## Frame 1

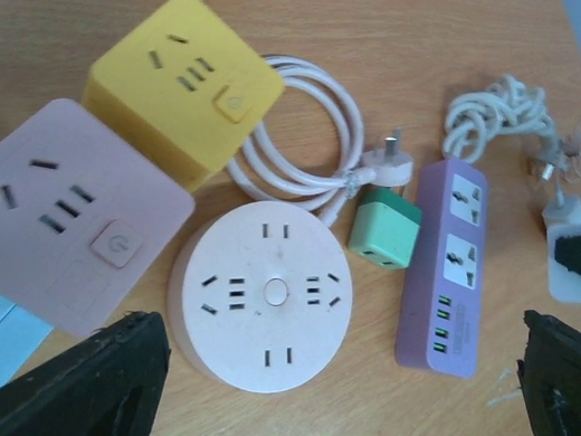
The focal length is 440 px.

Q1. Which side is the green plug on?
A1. right

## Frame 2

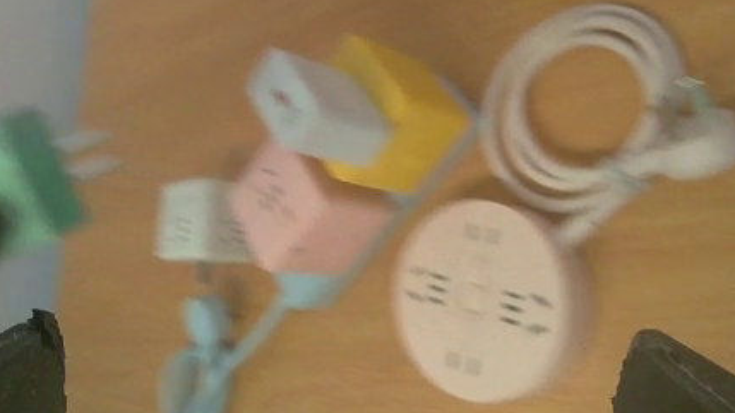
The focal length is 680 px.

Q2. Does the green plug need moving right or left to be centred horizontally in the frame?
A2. right

